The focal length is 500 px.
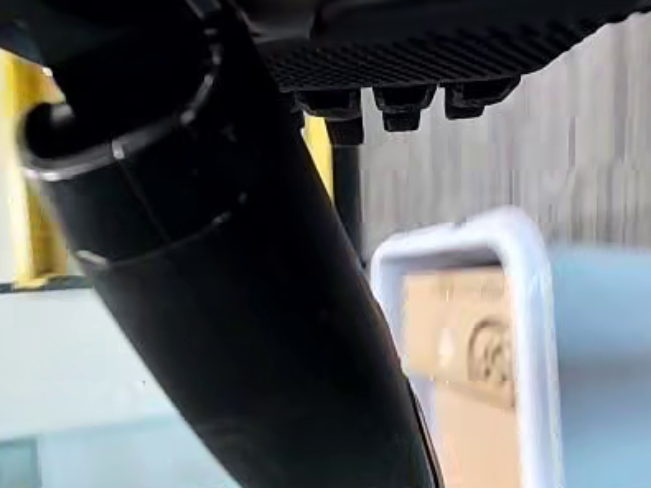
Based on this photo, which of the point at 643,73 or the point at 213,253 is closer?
the point at 213,253

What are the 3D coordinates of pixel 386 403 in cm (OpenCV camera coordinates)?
(1.0, 2.5, 7.8)

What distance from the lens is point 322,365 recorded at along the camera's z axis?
0.229ft

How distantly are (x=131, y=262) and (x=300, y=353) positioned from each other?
0.03m

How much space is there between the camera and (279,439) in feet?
0.24

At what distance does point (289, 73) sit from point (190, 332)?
0.04m

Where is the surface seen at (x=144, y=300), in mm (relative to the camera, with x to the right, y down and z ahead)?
(-22, 7, 63)

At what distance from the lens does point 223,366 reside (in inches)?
2.63

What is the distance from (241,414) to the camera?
0.231 feet

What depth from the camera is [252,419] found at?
0.07 metres

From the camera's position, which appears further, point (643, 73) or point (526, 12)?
point (643, 73)

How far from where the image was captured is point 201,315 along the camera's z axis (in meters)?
0.06

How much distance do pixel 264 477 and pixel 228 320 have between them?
3.0 cm

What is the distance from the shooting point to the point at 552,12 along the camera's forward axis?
59 millimetres

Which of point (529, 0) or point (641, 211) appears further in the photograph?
point (641, 211)

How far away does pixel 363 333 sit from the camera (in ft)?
0.24

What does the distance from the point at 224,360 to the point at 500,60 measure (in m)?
0.06

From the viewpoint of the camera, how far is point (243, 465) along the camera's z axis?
7.6cm

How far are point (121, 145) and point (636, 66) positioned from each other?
1.02 m

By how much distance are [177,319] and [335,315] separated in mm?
21

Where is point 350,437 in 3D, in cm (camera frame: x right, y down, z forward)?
(0.4, 3.0, 7.6)
